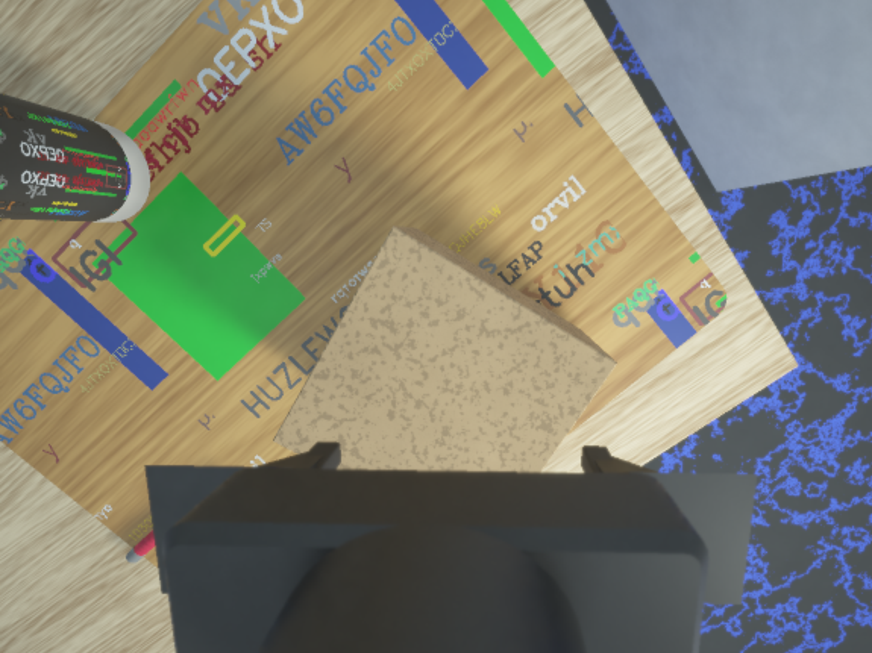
Would the hand remain short of the box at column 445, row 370 following a 2.6 cm forward move along its axis? (Y/N) Answer: Y
Are your fingers closer to the point at column 519, row 78 or the point at column 572, row 353? Answer in a sentence. Answer: Out of the point at column 519, row 78 and the point at column 572, row 353, the TCP is closer to the point at column 572, row 353.
Which way and how far, on each of its three axes, should the hand travel to reach the point at column 611, row 171, in centimeters? Answer in a sentence. Answer: Seen from the gripper's frame, the fingertips reach the point at column 611, row 171 by moving 8.8 cm to the right, 12.3 cm up and 13.8 cm forward.
What's the planar correction from the current tool axis to the box, in centimeters? Answer in a sentence. Answer: The horizontal and vertical correction to target the box is 1.2 cm to the left and 1.4 cm up.
